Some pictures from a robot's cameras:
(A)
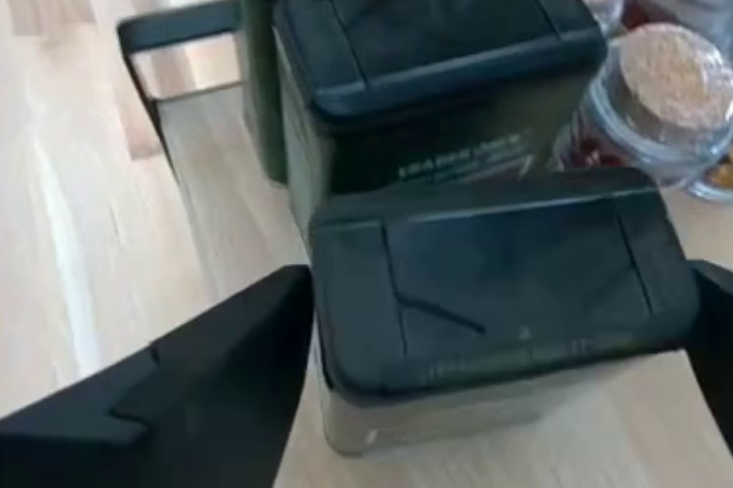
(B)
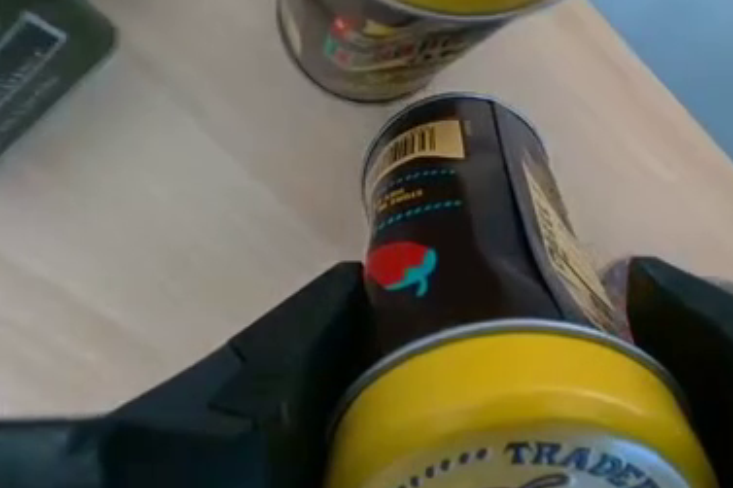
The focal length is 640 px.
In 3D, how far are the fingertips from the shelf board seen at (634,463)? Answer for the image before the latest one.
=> 8.4 centimeters.
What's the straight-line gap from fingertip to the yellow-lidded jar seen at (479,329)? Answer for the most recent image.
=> 3.9 centimeters.
